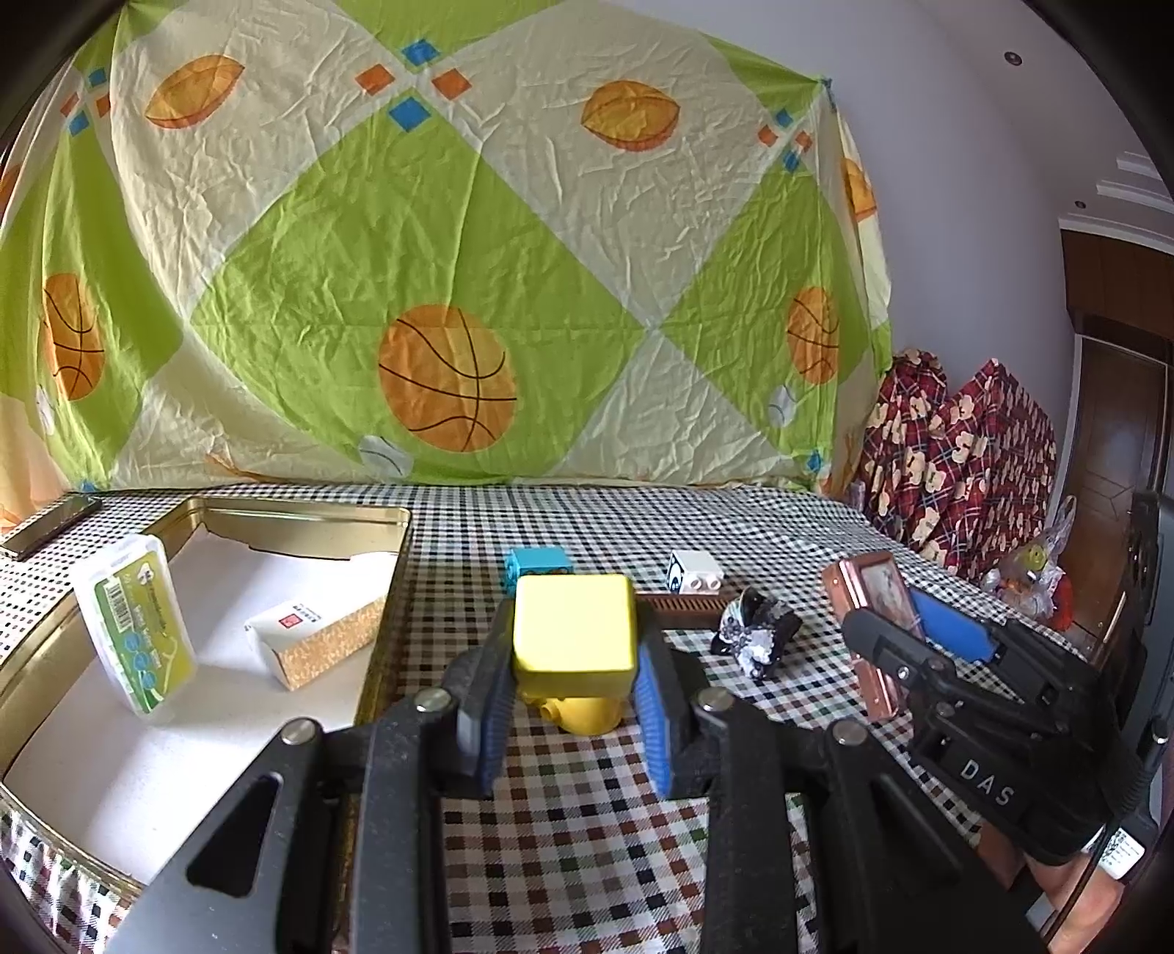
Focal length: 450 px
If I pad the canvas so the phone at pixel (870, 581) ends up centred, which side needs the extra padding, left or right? right
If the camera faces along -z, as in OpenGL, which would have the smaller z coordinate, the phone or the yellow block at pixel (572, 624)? the phone
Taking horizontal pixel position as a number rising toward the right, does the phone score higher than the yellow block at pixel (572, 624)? yes
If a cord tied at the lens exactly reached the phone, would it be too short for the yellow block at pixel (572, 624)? no
